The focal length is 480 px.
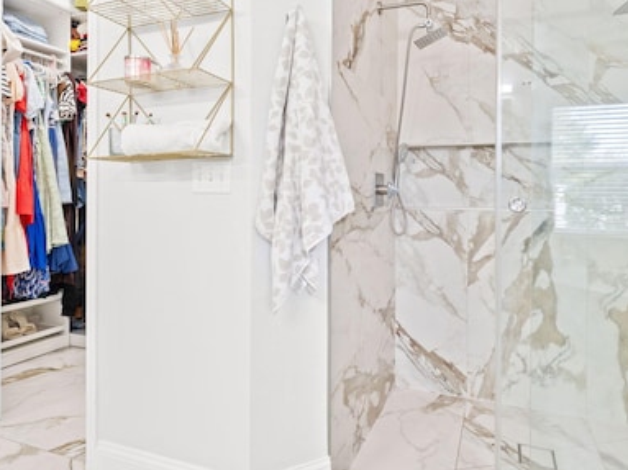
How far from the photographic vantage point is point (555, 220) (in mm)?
1485

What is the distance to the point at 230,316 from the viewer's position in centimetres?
167

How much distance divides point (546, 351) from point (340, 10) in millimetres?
1438

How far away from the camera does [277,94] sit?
5.13 feet

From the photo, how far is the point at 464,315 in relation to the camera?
2.53 m

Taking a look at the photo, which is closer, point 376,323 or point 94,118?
point 94,118

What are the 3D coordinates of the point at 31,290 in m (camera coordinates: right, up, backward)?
(-1.70, -0.32, -3.13)

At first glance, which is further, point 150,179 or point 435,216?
point 435,216

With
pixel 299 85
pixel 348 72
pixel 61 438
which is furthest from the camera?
pixel 61 438

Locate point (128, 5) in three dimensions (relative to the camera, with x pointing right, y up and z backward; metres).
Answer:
(-0.64, 0.80, -1.65)

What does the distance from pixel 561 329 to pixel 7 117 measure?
9.51 ft

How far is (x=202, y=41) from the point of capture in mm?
1637

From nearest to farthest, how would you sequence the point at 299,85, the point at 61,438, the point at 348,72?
the point at 299,85
the point at 348,72
the point at 61,438

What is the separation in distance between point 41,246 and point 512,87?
2.74 metres

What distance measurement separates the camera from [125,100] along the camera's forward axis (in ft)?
5.90

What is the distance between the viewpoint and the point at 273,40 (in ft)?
5.19

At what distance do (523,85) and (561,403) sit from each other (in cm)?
105

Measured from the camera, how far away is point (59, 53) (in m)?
3.12

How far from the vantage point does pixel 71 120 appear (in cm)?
323

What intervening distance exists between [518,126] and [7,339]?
10.4ft

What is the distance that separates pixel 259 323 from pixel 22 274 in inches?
83.3

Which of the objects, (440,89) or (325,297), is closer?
(325,297)

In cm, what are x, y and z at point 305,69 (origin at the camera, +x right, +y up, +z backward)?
(-2, 55, -153)
